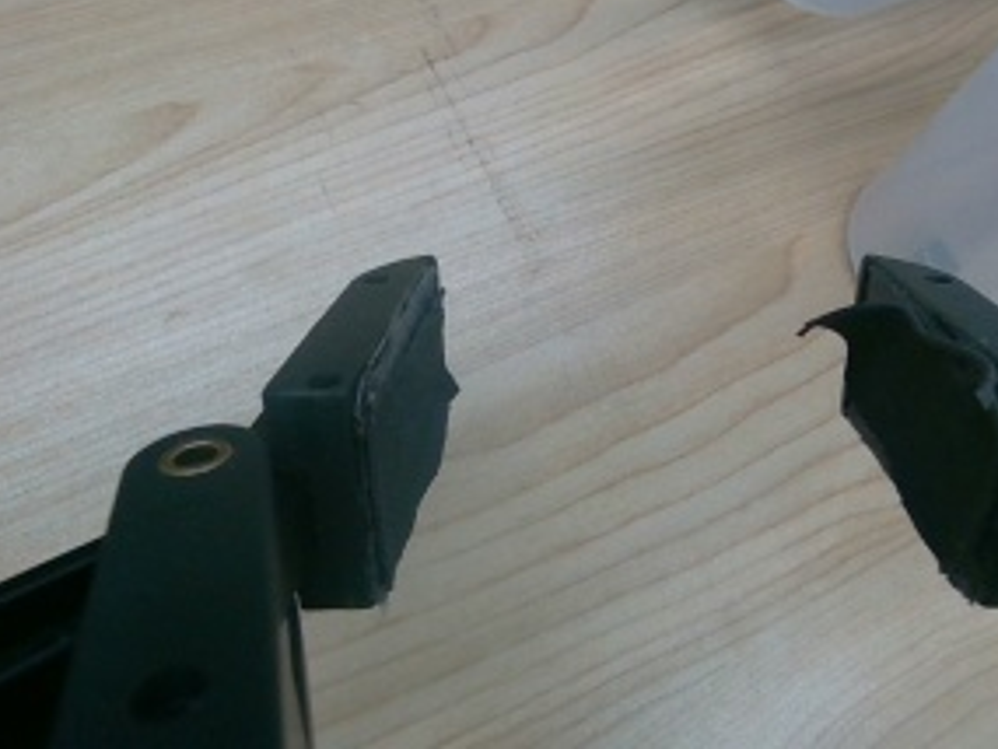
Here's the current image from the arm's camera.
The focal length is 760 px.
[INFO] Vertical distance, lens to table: 18.0 centimeters
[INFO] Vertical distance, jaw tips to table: 7.3 centimeters
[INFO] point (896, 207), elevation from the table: 2.3 centimeters
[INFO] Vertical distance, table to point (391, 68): 0.0 centimeters
